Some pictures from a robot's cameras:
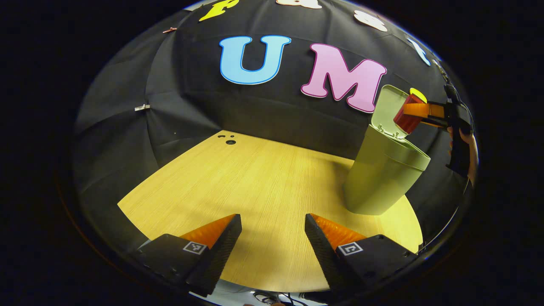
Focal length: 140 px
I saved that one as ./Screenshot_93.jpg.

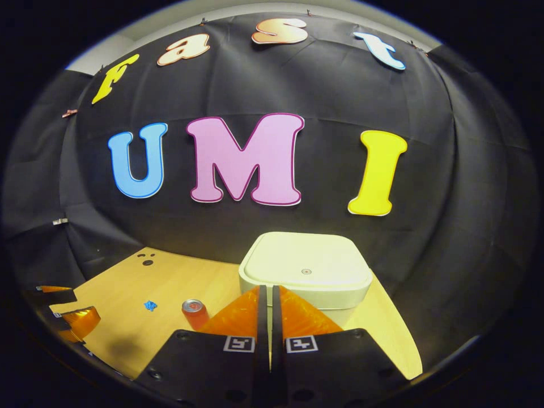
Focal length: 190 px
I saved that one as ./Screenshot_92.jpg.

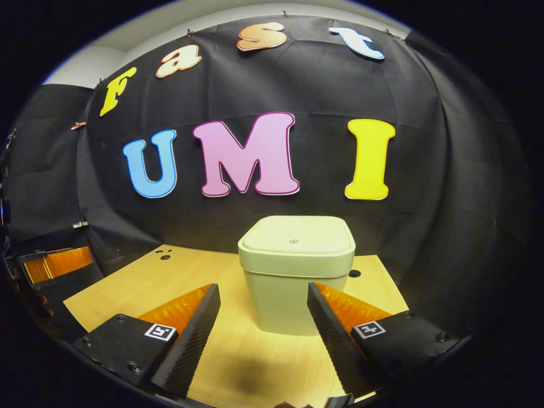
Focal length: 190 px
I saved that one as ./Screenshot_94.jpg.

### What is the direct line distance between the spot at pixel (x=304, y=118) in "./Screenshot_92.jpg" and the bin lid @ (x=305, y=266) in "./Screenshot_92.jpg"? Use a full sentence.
The spot at pixel (x=304, y=118) in "./Screenshot_92.jpg" and the bin lid @ (x=305, y=266) in "./Screenshot_92.jpg" sit about 419 mm from each other.

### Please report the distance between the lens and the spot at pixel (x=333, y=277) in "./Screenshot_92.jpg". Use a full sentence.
Looking through the camera, the spot at pixel (x=333, y=277) in "./Screenshot_92.jpg" is about 223 mm away.

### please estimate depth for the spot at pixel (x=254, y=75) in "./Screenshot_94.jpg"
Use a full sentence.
Along the camera's viewing axis, the spot at pixel (x=254, y=75) in "./Screenshot_94.jpg" is 459 mm out.

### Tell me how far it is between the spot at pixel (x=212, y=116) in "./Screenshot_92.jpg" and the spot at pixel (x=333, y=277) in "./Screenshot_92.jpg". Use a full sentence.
The vector from the spot at pixel (x=212, y=116) in "./Screenshot_92.jpg" to the spot at pixel (x=333, y=277) in "./Screenshot_92.jpg" has a length of 541 mm.

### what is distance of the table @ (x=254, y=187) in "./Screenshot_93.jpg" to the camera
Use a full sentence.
The range from the camera to the table @ (x=254, y=187) in "./Screenshot_93.jpg" is 439 mm.

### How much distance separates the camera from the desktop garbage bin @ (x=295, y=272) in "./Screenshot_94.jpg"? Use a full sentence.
The camera's distance to the desktop garbage bin @ (x=295, y=272) in "./Screenshot_94.jpg" comes out to 256 mm.

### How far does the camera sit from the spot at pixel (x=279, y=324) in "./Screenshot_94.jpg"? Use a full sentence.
The picture puts the spot at pixel (x=279, y=324) in "./Screenshot_94.jpg" at a depth of 302 mm.

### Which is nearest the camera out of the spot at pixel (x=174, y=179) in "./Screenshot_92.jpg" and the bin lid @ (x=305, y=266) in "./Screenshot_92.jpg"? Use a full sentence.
Looking at the spot at pixel (x=174, y=179) in "./Screenshot_92.jpg" and the bin lid @ (x=305, y=266) in "./Screenshot_92.jpg", what sits nearer the lens is the bin lid @ (x=305, y=266) in "./Screenshot_92.jpg".

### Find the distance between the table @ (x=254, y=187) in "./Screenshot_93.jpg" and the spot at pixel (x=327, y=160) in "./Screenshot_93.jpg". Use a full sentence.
The table @ (x=254, y=187) in "./Screenshot_93.jpg" and the spot at pixel (x=327, y=160) in "./Screenshot_93.jpg" are 440 mm apart.

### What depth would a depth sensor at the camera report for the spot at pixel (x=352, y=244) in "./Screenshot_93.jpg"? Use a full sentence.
In camera coordinates, the spot at pixel (x=352, y=244) in "./Screenshot_93.jpg" has a depth of 68 mm.

